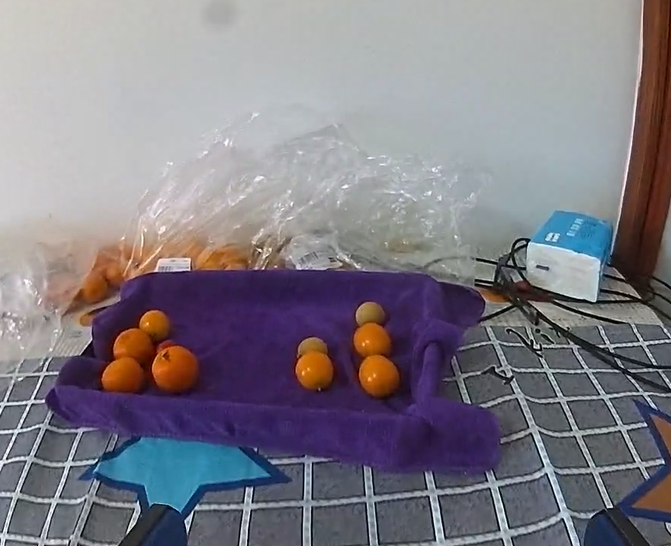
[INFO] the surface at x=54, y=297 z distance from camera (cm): 48.7
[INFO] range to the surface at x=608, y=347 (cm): 40.8
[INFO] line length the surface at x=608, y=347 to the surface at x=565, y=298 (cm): 9.3
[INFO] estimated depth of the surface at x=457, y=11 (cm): 51.4
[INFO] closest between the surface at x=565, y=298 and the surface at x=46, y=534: surface at x=46, y=534
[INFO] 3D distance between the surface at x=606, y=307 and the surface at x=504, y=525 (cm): 32.8
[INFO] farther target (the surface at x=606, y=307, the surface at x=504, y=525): surface at x=606, y=307
